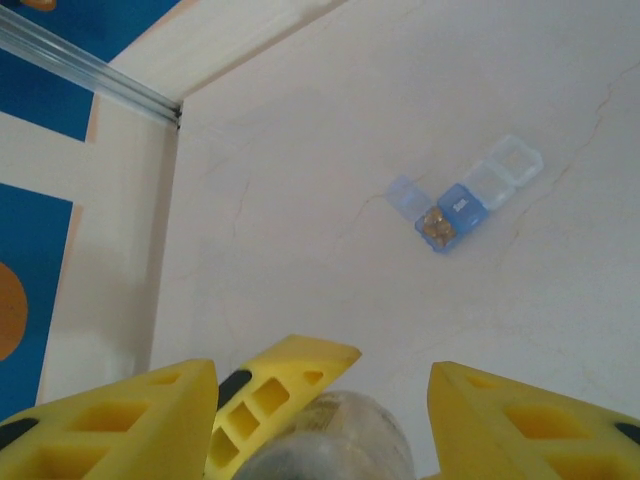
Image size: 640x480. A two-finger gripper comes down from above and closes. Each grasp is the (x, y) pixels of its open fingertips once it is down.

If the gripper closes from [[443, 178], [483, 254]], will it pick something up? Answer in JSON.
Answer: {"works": true}

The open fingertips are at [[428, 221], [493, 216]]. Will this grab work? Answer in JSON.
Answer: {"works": false, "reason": "too_narrow"}

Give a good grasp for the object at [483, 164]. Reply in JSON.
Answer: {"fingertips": [[442, 176], [514, 231]]}

